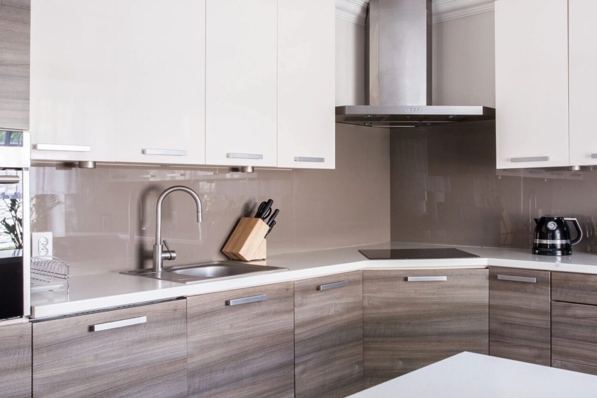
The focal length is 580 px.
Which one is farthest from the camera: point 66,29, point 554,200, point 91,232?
point 554,200

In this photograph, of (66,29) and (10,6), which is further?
(66,29)

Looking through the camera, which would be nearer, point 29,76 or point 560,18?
point 29,76

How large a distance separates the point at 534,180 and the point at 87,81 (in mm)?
2520

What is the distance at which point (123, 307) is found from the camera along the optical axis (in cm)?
204

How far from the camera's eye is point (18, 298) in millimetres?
1801

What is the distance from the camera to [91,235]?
2595mm

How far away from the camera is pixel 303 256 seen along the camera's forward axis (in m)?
3.28

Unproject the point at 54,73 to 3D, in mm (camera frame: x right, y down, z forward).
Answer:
(-872, -448, 2132)

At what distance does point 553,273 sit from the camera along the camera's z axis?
272 cm

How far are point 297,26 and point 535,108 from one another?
1.33 metres

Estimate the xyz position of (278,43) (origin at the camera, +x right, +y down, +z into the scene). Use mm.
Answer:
(-99, -775, 2910)

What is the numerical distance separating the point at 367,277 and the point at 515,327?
769 millimetres

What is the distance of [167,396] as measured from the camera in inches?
84.6

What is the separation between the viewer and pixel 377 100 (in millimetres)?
3494

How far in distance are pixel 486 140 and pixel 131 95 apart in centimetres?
222

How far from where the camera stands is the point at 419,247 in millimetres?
3764

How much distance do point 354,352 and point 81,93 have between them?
69.1 inches

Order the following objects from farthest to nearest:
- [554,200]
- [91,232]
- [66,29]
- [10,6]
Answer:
1. [554,200]
2. [91,232]
3. [66,29]
4. [10,6]

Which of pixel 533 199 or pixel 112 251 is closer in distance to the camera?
pixel 112 251

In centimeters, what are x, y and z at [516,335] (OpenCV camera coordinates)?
(108, 68, 285)

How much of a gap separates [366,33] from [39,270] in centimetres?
236

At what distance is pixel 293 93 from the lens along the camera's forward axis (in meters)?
2.99
